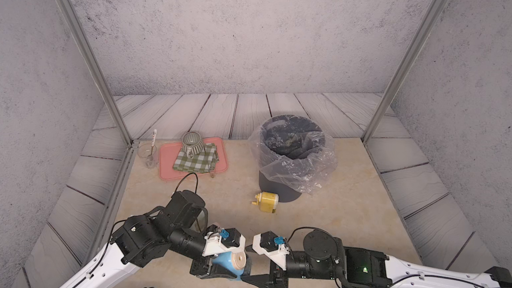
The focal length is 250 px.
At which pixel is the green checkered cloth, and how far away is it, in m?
(206, 161), 1.132 m
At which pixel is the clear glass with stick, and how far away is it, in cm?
(148, 151), 112.6 cm
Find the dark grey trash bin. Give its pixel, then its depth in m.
(291, 146), 0.974 m
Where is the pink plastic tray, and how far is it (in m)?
(169, 151), 1.188 m
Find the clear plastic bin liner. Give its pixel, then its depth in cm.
(293, 148), 99.1 cm
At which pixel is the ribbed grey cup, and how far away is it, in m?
(193, 145), 1.112 m
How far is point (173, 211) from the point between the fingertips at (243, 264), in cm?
23.1
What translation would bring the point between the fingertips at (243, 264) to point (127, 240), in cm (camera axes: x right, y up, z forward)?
-21.4, 10.7, -15.0
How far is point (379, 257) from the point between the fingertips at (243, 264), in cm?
28.9
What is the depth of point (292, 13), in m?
0.843
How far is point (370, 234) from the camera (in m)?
0.922
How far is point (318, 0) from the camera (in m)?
0.814
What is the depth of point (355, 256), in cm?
50.6
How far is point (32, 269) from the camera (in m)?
0.680
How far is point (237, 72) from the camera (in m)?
1.010
